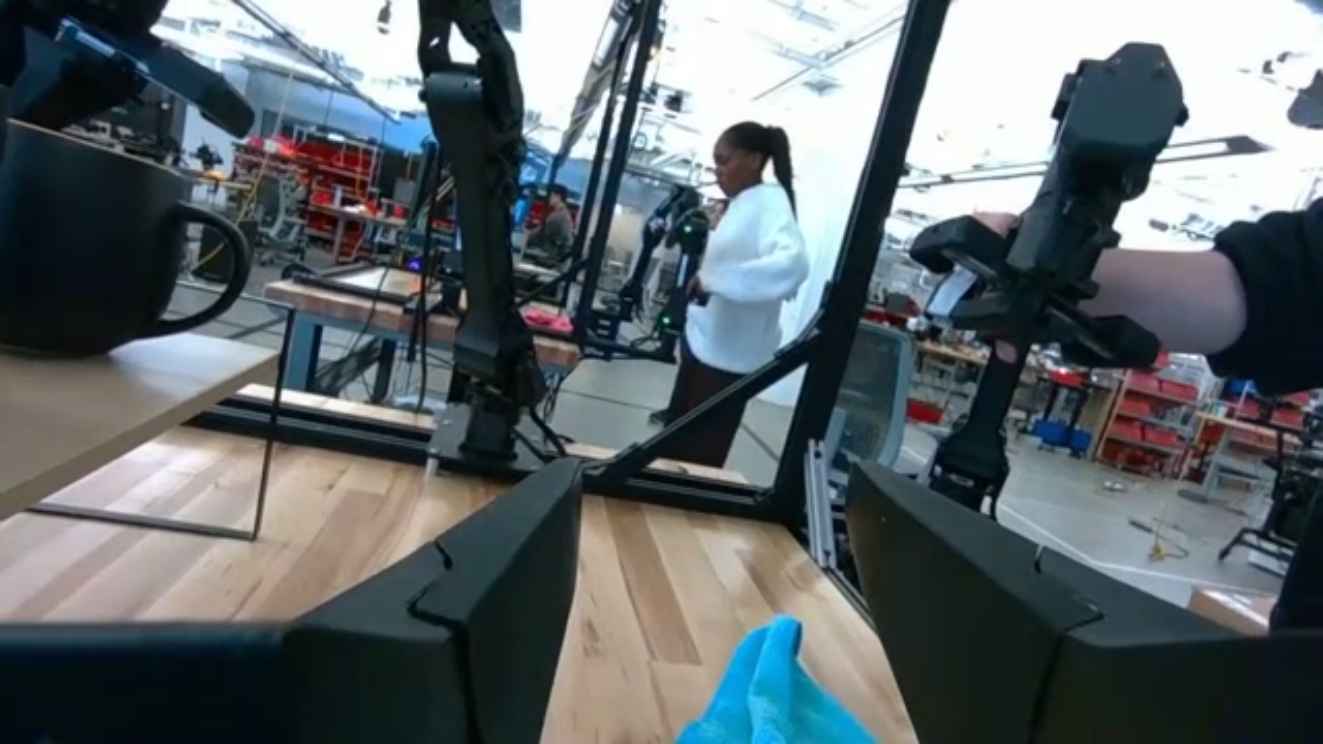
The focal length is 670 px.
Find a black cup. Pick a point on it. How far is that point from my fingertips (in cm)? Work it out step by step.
Where the fingertips would meet: pixel (728, 494), depth ≈ 11.0 cm
Black cup: pixel (94, 213), depth ≈ 33.4 cm
Forward = object depth - fingertip depth = 33.4 - 11.0 = 22.4 cm
Right of the fingertips ≈ -29.9 cm
Down from the fingertips ≈ -10.2 cm
Straight-line distance = √(forward² + right² + down²) = √(22.4² + (-29.9)² + (-10.2)²) = 38.7 cm
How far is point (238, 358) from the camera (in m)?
0.436
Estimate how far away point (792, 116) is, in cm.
460.2
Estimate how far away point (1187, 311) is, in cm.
46.0
